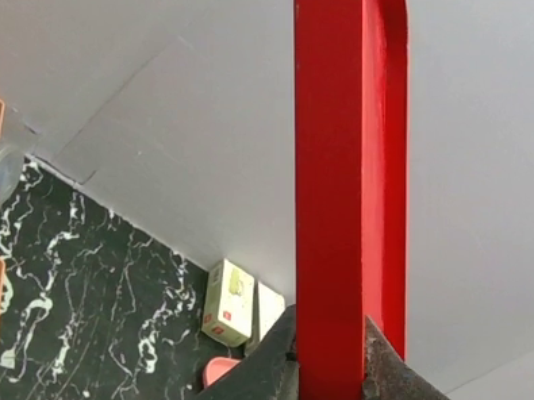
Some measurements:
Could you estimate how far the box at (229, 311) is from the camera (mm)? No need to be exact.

759 millimetres

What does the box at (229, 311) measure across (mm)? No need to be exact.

64 millimetres

